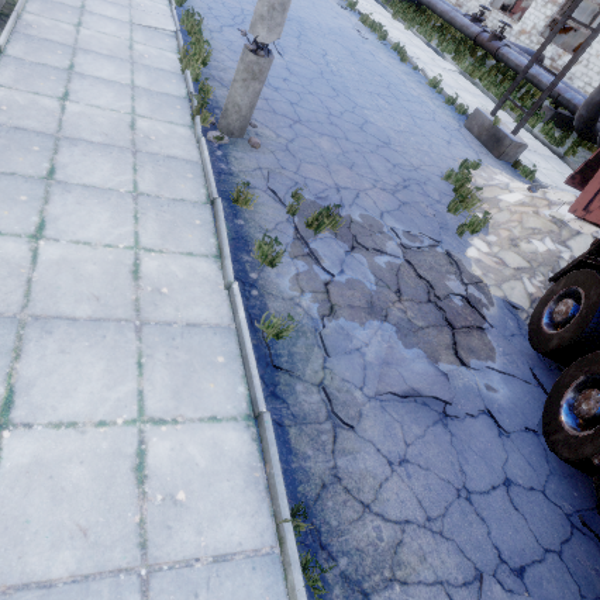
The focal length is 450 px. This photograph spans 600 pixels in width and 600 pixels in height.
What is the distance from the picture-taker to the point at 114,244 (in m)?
4.72

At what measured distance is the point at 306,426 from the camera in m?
4.36

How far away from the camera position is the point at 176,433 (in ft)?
12.3

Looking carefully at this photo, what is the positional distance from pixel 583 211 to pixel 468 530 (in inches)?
185

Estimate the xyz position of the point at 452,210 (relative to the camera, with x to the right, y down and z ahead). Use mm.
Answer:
(2818, -1732, 8673)

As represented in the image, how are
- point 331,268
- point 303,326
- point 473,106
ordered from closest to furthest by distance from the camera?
point 303,326
point 331,268
point 473,106

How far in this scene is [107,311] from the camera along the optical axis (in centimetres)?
417

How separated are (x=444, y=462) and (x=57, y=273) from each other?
421 centimetres

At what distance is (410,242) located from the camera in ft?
23.9

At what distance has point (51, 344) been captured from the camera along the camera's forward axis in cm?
373

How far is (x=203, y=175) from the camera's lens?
6250mm

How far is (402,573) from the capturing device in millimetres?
3910

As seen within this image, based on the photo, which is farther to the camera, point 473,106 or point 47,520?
point 473,106

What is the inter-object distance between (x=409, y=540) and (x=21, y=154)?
5717 mm

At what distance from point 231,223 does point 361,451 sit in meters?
3.11

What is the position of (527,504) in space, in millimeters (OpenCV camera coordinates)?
(2157, 1929, 4923)

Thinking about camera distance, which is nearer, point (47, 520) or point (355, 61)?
point (47, 520)

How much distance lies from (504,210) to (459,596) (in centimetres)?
698

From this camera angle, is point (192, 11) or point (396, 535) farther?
point (192, 11)

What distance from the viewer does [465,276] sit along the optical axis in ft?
23.5

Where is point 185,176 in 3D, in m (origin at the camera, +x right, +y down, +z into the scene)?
(-1.62, -1.75, 6.05)

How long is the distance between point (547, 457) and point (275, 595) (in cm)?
354

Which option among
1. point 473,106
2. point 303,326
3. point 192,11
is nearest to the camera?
point 303,326
